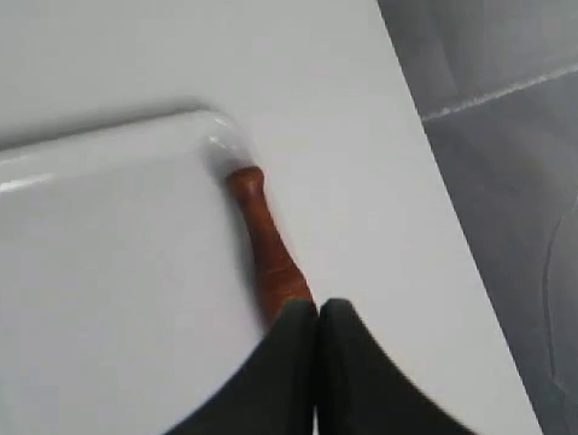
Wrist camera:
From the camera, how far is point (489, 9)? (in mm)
542mm
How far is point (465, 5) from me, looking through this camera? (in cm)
55.7cm
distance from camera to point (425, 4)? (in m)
0.586m
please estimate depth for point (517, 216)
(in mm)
611mm
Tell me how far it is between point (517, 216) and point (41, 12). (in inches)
18.8in
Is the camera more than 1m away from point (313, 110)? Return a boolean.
false
